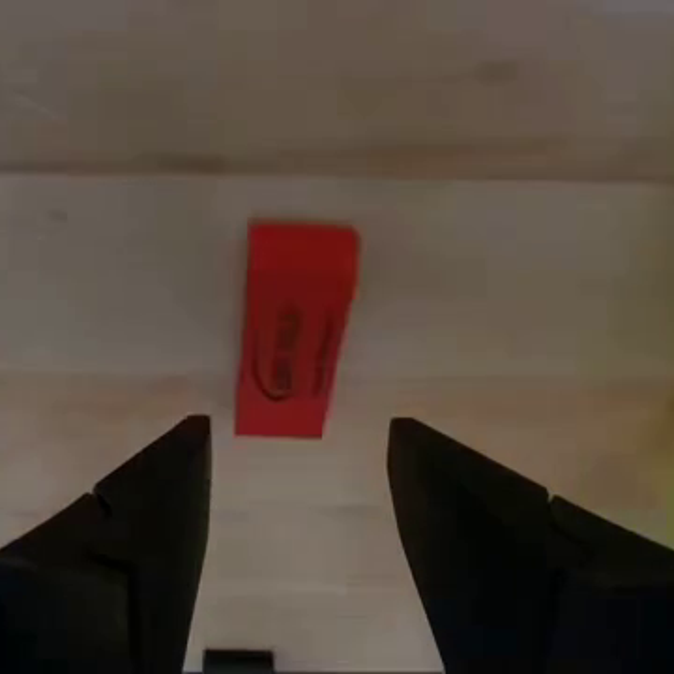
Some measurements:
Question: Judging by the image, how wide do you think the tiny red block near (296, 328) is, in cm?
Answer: 2.0

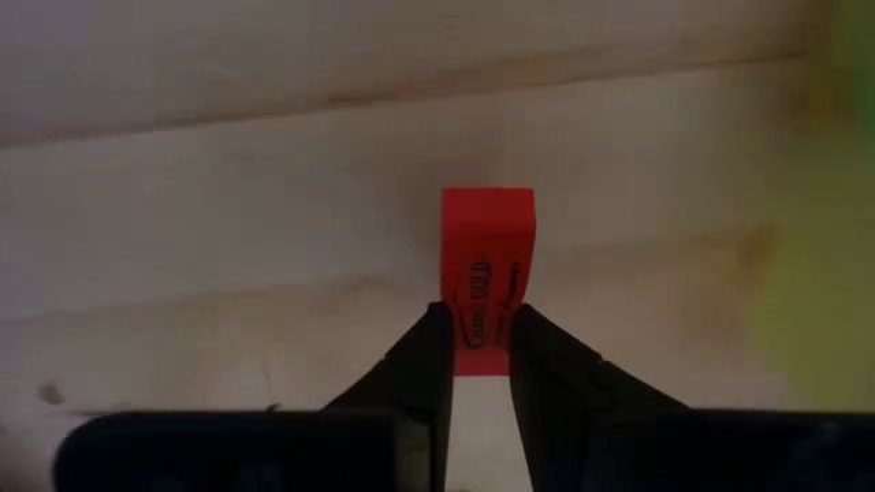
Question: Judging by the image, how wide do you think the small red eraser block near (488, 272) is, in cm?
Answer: 1.8

